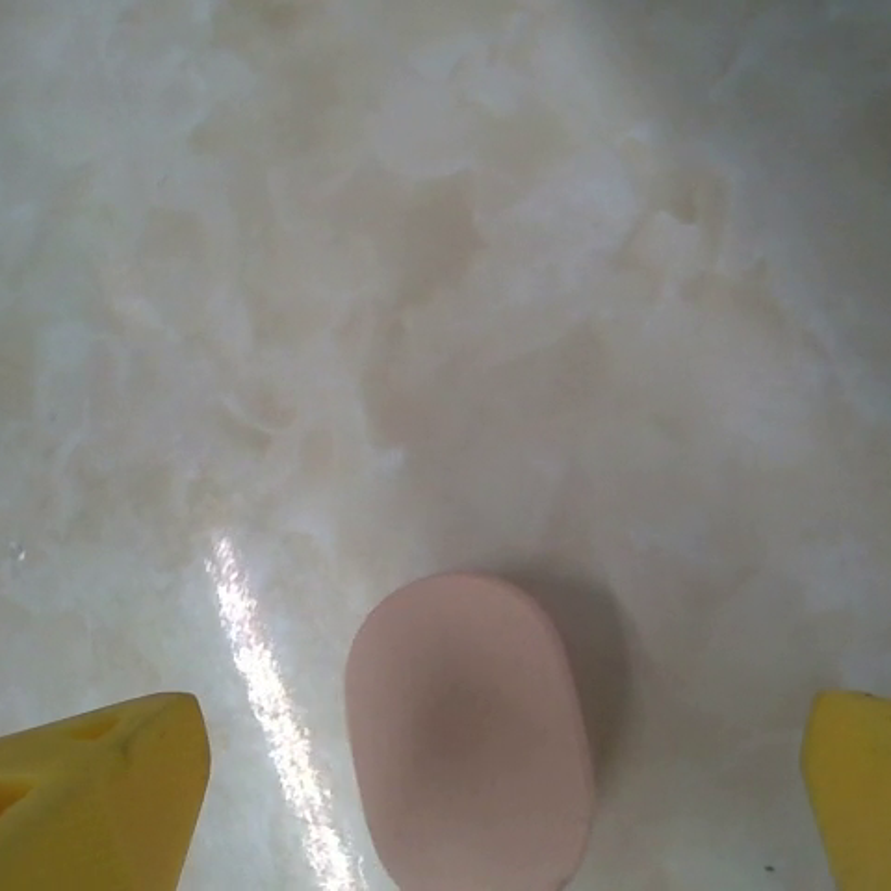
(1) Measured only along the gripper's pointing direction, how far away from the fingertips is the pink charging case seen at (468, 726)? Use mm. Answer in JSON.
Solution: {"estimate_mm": 24}
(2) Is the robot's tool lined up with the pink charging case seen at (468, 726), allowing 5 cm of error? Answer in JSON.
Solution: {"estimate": true}
